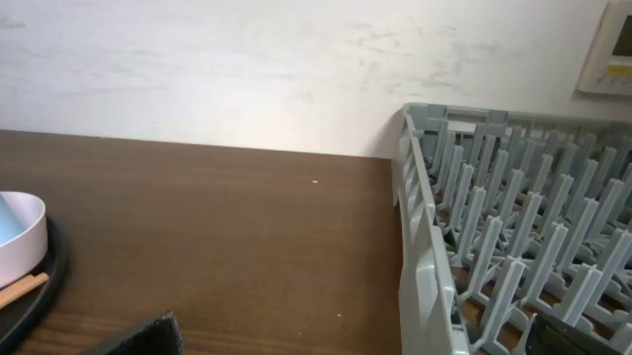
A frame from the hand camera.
[request] Distance of the round black tray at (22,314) from the lens, in meters? Number only.
[reply] 0.291
[request] Sideways distance, fingertips to the round black tray, in meters? Number only. Use signs: + is left.
[reply] +0.266
